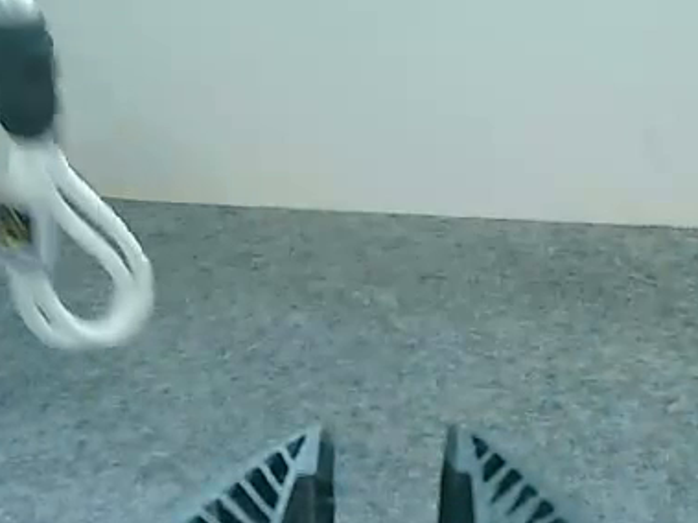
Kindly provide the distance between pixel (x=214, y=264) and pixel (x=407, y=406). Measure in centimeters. 17.5 centimeters
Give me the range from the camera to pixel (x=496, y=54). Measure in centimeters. 45.2 centimeters
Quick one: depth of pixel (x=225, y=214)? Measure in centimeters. 54.3 centimeters
